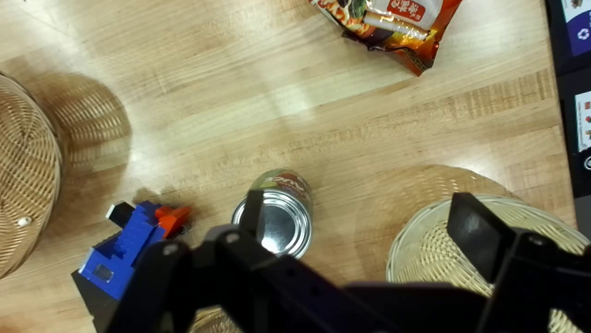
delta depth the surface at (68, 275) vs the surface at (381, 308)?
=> 304 mm.
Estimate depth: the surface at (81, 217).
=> 372 mm.
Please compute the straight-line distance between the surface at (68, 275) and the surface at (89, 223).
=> 74 mm.
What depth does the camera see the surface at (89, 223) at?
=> 372 mm.
